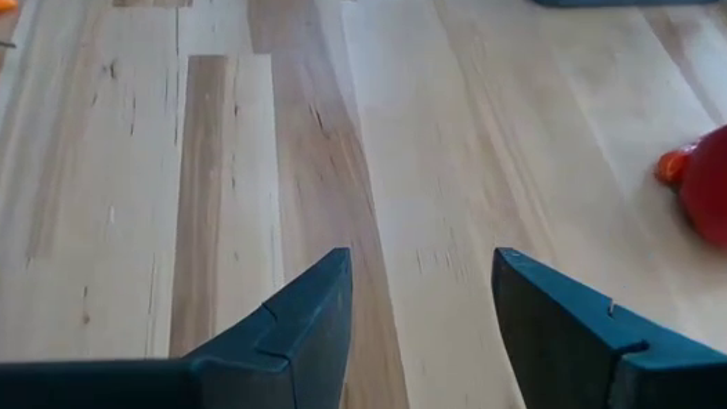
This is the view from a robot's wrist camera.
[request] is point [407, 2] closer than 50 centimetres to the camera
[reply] Yes.
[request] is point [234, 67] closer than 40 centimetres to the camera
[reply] Yes.
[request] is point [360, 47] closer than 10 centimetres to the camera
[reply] No.
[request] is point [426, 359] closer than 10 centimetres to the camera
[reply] No.
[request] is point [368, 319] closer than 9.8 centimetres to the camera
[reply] No.
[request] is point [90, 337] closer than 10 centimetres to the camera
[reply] No.
